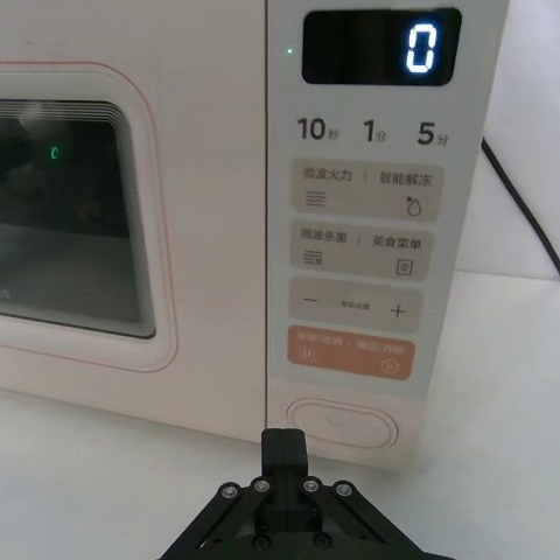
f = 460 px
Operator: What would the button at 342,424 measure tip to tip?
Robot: 0.057 m
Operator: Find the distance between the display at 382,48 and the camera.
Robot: 0.155 m
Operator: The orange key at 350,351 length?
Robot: 0.058 m
